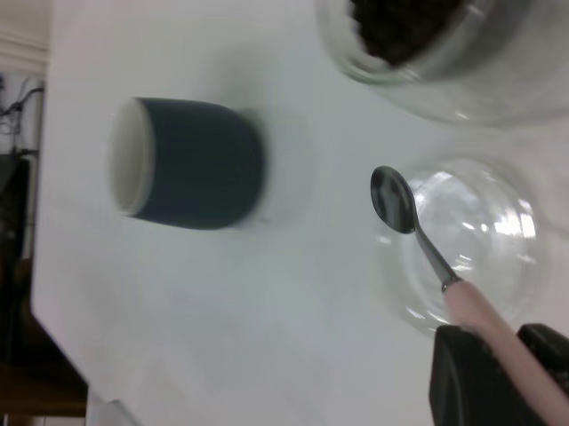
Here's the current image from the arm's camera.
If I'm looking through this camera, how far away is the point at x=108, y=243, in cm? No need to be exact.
The depth is 66 centimetres.
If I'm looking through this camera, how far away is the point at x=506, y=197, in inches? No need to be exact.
Maybe 9 inches.
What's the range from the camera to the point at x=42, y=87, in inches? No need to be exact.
The point at x=42, y=87 sits about 54 inches away.
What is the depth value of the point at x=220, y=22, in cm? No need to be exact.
44 centimetres, roughly.
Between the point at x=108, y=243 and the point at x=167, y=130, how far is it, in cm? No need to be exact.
roughly 36 centimetres
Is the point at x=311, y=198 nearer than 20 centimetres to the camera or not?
No.
